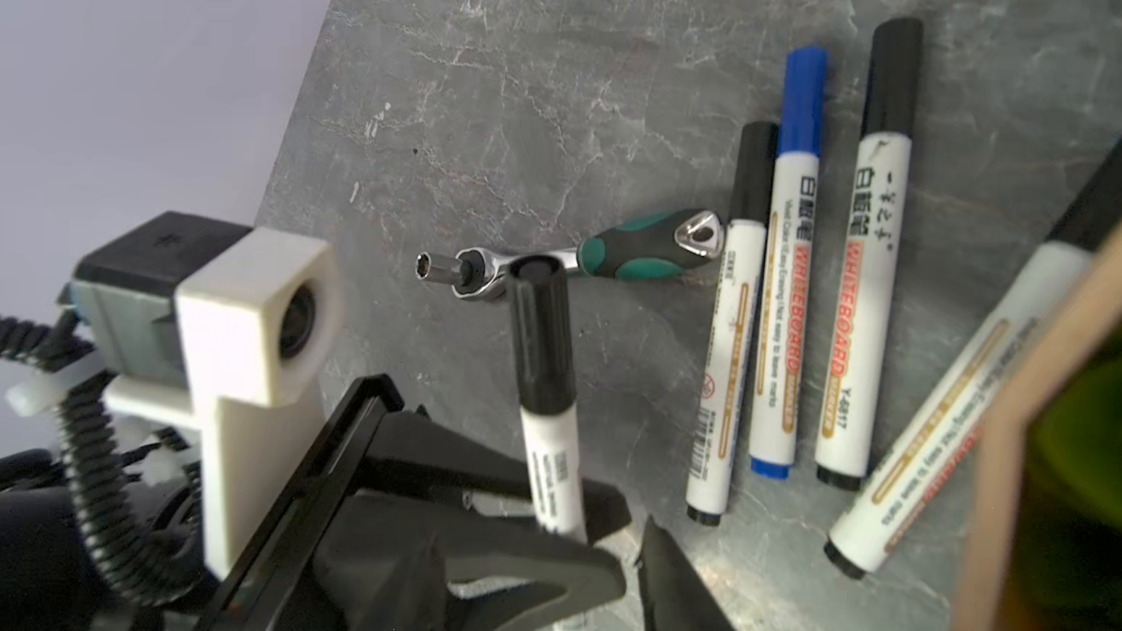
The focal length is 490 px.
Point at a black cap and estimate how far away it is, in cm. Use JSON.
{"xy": [892, 75], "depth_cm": 15.2}
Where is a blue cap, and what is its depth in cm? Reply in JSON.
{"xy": [805, 67], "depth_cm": 16.8}
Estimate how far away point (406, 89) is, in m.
0.352
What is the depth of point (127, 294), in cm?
10.6
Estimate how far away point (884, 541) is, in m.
0.142
